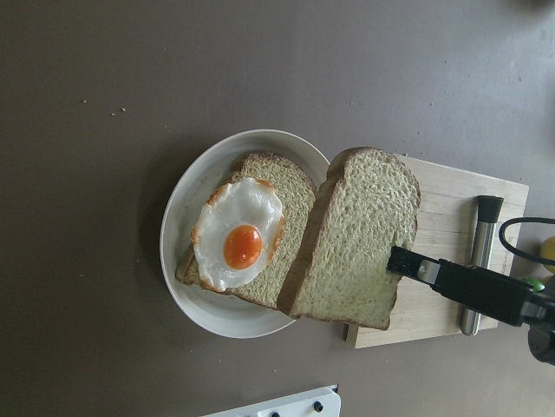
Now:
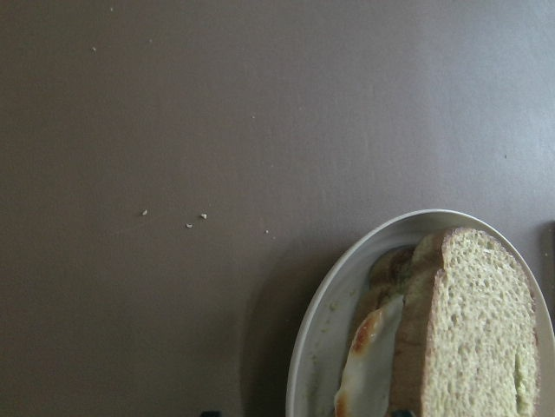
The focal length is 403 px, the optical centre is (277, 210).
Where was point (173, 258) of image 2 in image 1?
[101, 133]
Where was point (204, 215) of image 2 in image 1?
[123, 109]
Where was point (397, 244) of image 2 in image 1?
[252, 148]
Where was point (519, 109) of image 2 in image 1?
[369, 70]
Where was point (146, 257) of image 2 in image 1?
[83, 129]
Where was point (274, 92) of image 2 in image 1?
[181, 32]
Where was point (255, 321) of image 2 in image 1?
[151, 180]
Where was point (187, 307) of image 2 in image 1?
[108, 164]
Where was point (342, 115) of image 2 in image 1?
[230, 55]
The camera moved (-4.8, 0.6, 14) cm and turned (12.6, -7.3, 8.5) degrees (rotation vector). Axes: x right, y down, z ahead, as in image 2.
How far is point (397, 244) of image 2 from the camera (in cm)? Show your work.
In image 1: (252, 148)
Lens distortion: small
With the camera's turn undone = (252, 148) rotated by (-12.6, 7.3, -8.5) degrees = (301, 237)
Parallax in x = 301 - 397 = -96 px
Pixels from centre = 301 - 277 = 24 px
Depth = (focal length * move right - pixels from centre * move ahead) / parallax = (403 * (-4.8) - 24 * 14) / (-96) = (-1934.4 - 336) / (-96) = -2270.4 / (-96) = 23.7 cm
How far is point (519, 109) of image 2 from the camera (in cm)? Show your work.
In image 1: (369, 70)
Lens distortion: small
With the camera's turn undone = (369, 70) rotated by (-12.6, 7.3, -8.5) degrees = (403, 145)
Parallax in x = 403 - 519 = -116 px
Pixels from centre = 403 - 277 = 126 px
Depth = (focal length * move right - pixels from centre * move ahead) / parallax = (403 * (-4.8) - 126 * 14) / (-116) = (-1934.4 - 1764) / (-116) = -3698.4 / (-116) = 31.9 cm
